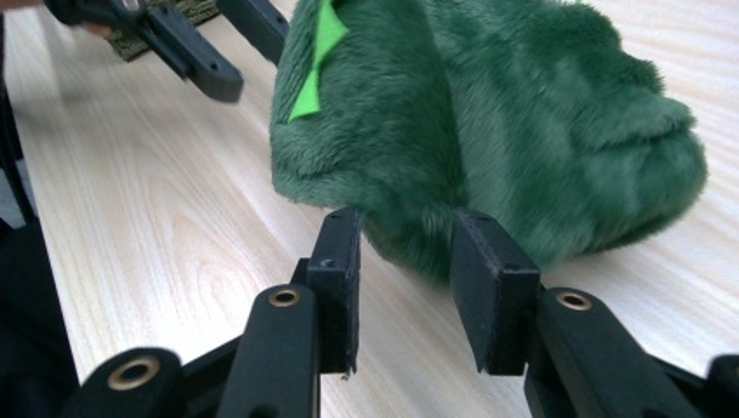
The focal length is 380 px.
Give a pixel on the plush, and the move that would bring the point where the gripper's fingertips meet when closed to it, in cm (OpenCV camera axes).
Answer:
(487, 122), offset (3.4, -3.8, 2.6)

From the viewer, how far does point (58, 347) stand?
27.8 centimetres

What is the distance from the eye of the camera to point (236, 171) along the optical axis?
0.225 m

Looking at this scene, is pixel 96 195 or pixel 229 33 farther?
pixel 229 33

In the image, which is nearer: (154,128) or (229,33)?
(154,128)

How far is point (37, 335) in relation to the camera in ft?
0.918

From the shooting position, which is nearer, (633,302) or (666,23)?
(633,302)

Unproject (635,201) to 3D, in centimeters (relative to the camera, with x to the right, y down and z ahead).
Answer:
(8.8, -0.3, 12.4)

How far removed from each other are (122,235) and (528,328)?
0.220 m

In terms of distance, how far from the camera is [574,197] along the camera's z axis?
132 mm

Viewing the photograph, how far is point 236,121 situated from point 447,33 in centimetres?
16.2

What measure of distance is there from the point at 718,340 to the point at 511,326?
119mm

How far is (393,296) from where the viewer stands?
0.164 metres

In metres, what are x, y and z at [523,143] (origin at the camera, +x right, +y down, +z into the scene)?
(0.056, -0.023, 0.136)

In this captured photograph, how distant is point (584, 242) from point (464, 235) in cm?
5.9

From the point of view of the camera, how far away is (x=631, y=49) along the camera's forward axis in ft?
0.733

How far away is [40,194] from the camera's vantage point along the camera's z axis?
0.245 meters

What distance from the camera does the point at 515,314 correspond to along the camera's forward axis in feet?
0.234
